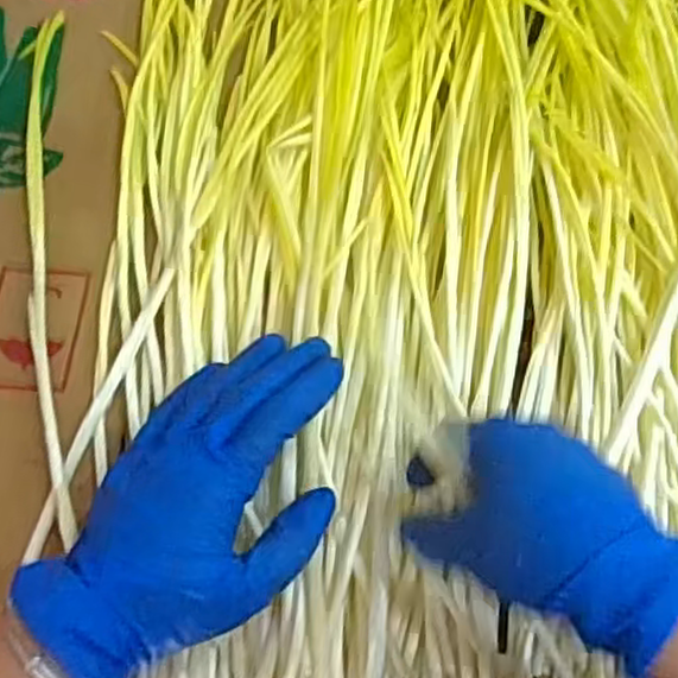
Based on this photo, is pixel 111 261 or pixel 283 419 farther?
pixel 111 261

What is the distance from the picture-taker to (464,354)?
0.445m

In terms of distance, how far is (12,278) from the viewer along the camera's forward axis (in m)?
0.498

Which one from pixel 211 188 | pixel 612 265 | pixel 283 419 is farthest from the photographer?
pixel 211 188

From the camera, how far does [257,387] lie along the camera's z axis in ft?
1.358

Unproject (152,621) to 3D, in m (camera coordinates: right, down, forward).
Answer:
(-0.076, 0.115, 0.375)

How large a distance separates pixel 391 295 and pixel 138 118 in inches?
7.46

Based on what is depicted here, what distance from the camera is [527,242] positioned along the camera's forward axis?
1.469 ft

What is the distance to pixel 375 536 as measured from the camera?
417mm

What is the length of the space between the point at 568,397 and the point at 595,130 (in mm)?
156

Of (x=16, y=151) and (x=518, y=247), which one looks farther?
(x=16, y=151)

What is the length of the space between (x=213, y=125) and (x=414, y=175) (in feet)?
0.416

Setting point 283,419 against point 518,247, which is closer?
point 283,419

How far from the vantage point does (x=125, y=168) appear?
0.502 metres

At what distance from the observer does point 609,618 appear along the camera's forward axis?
0.989 feet

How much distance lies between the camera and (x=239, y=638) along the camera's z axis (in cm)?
42.1

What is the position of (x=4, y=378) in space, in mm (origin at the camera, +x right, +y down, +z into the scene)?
(-179, 19, 481)

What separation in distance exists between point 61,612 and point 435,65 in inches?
13.71

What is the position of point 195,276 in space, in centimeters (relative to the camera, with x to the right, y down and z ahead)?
(-7.8, -3.6, 47.0)

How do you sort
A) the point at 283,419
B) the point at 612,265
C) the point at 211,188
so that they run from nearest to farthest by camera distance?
the point at 283,419, the point at 612,265, the point at 211,188

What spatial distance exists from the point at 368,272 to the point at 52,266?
0.589 feet

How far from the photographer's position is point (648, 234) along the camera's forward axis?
45.0 centimetres

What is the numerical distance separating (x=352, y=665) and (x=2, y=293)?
10.83 inches
